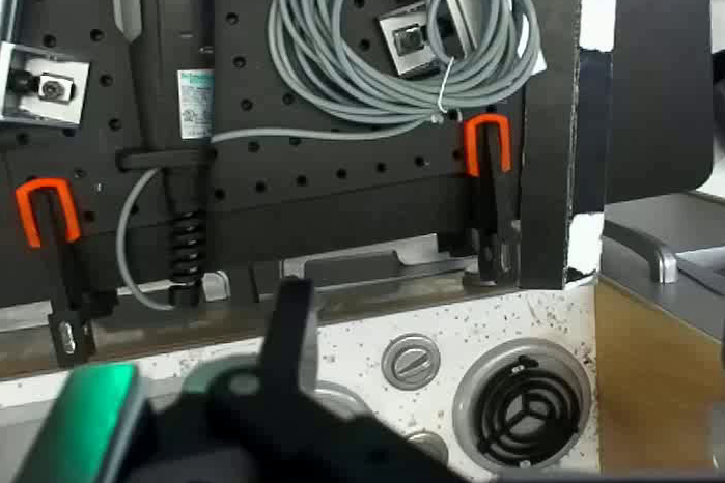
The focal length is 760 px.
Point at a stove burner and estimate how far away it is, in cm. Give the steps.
Location: (528, 415)
Opposite edges: (454, 411), (590, 396)
Size in pixels = √((590 - 454)² + (411 - 396)²) = 137 px
Actual size ≈ 12.9 cm
Distance from the camera = focal length · actual size / size in pixels = 760 · 12.9 / 137 = 71.6 cm
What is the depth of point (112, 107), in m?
0.443
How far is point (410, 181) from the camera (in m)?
0.497
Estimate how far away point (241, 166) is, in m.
0.467
